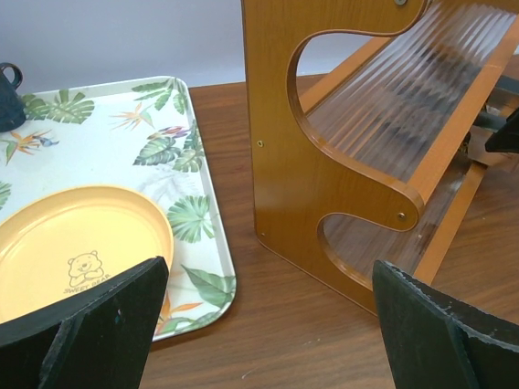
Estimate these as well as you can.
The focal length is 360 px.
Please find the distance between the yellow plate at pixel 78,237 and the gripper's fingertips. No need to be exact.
Approx. 13 inches.

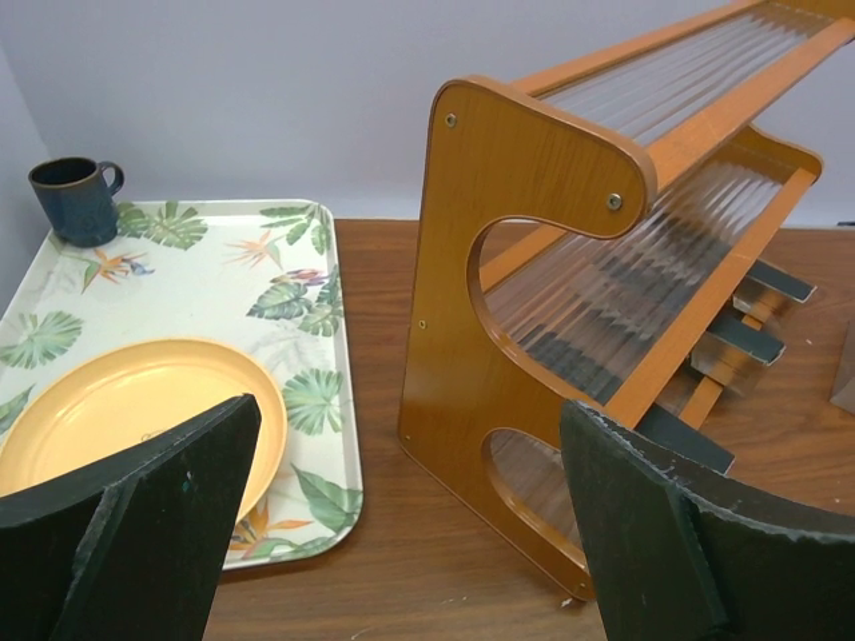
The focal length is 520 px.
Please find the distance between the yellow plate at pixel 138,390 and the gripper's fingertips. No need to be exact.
Approx. 15 inches.

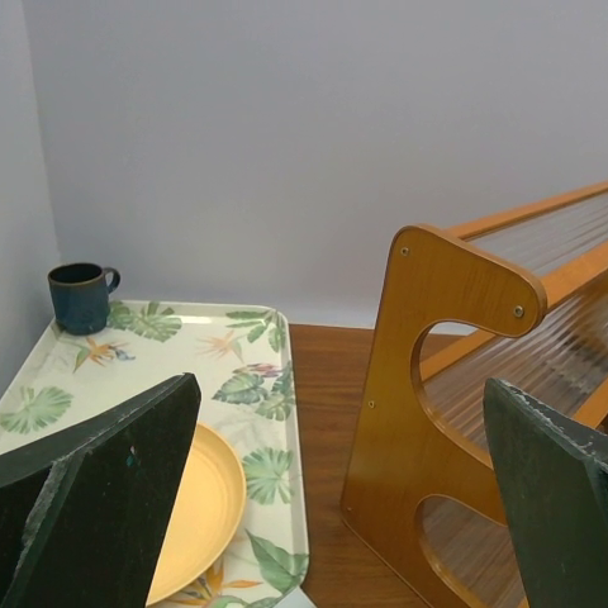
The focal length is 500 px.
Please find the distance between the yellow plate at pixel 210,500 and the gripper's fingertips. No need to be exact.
Approx. 15 inches.

